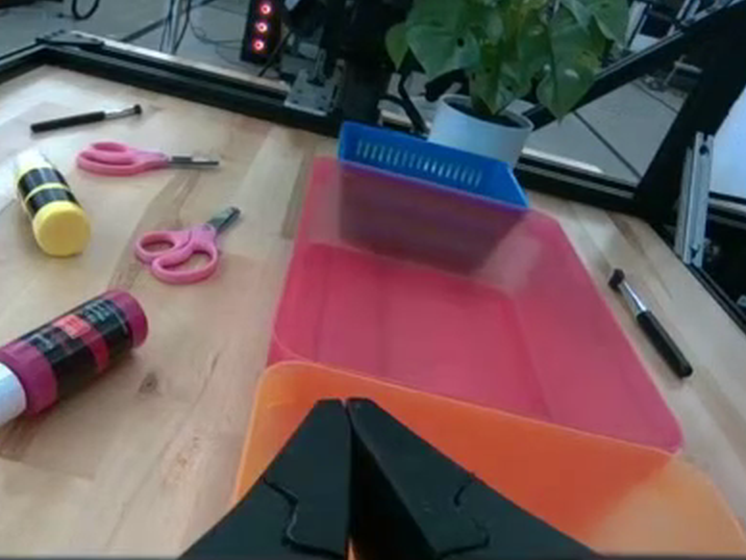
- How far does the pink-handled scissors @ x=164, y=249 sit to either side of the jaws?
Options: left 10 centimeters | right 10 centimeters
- left 10 centimeters
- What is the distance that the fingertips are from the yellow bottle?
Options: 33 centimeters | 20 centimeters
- 33 centimeters
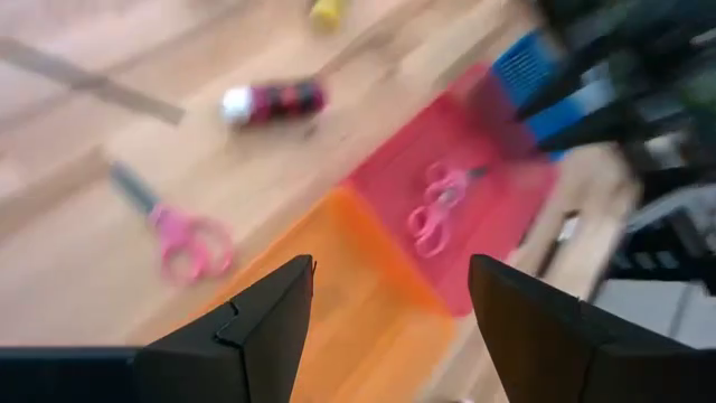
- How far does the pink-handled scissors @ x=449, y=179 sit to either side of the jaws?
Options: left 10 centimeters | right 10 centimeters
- right 10 centimeters
